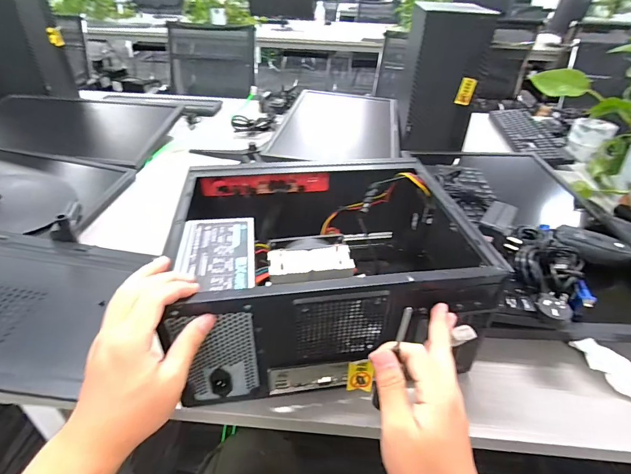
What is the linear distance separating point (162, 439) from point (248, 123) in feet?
3.161

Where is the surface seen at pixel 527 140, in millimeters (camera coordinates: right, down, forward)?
(634, -288, 1086)

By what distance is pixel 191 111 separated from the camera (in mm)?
1168

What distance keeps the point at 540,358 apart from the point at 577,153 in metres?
0.765

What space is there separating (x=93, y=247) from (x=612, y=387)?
2.554 ft

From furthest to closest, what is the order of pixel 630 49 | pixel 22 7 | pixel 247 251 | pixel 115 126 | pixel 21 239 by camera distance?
pixel 115 126
pixel 22 7
pixel 630 49
pixel 21 239
pixel 247 251

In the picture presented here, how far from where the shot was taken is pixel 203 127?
3.887ft

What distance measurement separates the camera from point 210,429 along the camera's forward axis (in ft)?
3.777

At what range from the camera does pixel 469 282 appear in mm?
364

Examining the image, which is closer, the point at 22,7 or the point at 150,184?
the point at 150,184

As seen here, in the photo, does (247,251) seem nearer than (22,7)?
Yes

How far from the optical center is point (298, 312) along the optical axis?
0.351m

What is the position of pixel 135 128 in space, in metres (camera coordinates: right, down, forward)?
(-0.665, -0.401, 1.359)

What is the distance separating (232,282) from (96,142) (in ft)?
3.868

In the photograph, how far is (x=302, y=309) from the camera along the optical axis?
0.351 meters

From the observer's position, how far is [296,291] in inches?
13.63

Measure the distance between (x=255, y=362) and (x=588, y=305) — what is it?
42.7 cm

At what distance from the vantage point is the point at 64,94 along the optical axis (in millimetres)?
1232

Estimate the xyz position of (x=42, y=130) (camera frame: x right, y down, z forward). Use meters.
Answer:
(-0.844, -0.330, 1.139)

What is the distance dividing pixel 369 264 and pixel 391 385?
1.143 feet

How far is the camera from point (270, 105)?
1287 mm

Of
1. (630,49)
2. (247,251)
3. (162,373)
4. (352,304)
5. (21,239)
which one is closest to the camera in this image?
(162,373)

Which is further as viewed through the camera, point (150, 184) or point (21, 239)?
point (150, 184)
